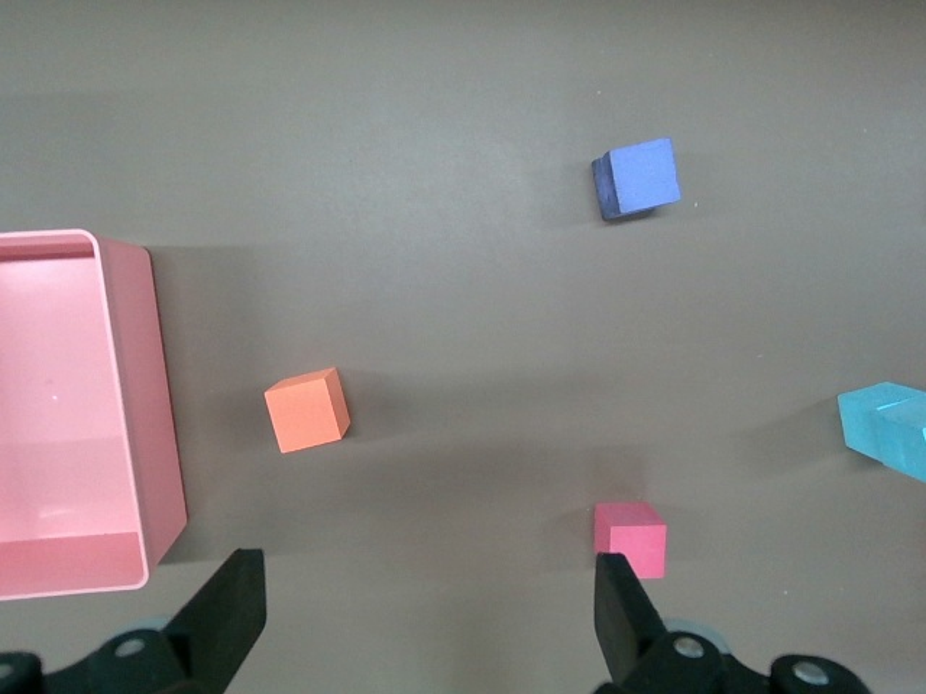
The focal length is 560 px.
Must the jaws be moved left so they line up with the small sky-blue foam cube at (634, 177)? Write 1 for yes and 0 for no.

0

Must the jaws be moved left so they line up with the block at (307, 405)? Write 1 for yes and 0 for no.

1

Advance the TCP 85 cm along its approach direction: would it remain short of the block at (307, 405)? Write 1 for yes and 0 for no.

0

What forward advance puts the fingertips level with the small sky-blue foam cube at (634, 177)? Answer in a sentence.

The approach depth from the fingertips to the small sky-blue foam cube at (634, 177) is about 368 mm.

